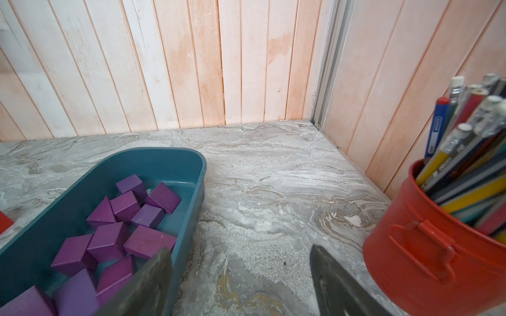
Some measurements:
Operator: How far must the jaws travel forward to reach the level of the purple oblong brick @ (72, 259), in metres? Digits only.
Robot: 0.062
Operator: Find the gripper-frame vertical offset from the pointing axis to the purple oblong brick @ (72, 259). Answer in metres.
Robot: down by 0.095
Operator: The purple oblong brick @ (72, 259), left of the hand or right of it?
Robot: left
